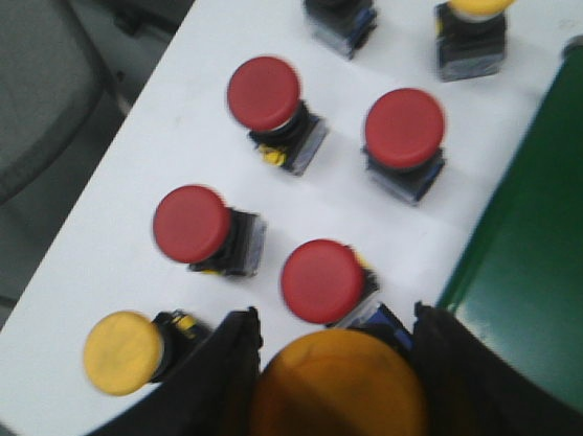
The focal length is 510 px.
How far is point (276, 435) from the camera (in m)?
0.102
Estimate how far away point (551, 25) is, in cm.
31.3
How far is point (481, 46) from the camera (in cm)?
28.2
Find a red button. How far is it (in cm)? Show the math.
Position in the image: (192, 219)
Opposite edges: (163, 251), (219, 195)
Apparent size = sqrt((219 - 163)^2 + (251 - 195)^2) = 79 px
Real size ≈ 3.8 cm
Distance = focal length * real size / apparent size = 510 * 3.8 / 79 = 24.5 cm
